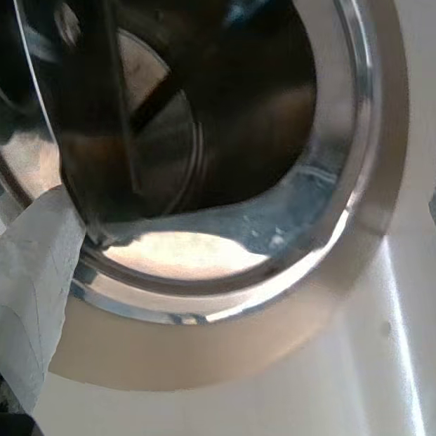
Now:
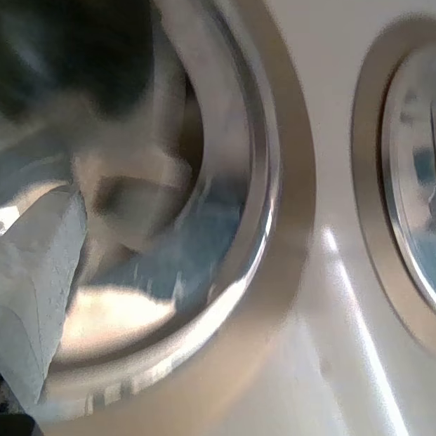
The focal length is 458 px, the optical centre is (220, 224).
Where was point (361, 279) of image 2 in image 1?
[430, 256]
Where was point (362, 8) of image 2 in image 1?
out of view
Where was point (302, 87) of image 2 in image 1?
[408, 69]
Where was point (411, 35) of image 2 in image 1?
out of view
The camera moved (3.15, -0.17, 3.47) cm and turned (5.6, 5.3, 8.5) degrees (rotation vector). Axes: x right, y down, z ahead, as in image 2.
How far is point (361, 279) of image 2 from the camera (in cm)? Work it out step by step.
Match in image 1: (430, 256)
Lens distortion: small
With the camera's turn undone = (430, 256) rotated by (-5.6, -5.3, -8.5) degrees = (388, 272)
Shift in x = 388 - 361 = 27 px
Pixels from centre = 388 - 220 = 168 px
Depth = (focal length × move right - pixels from centre × move ahead) / shift = (458 × 3.15 - 168 × 3.47) / 27 = (1442.7 - 582.96) / 27 = 859.74 / 27 = 31.8 cm
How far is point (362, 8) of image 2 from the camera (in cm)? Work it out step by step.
Match in image 1: out of view, so can't triangulate
Depth by eye ≈ 34.5 cm
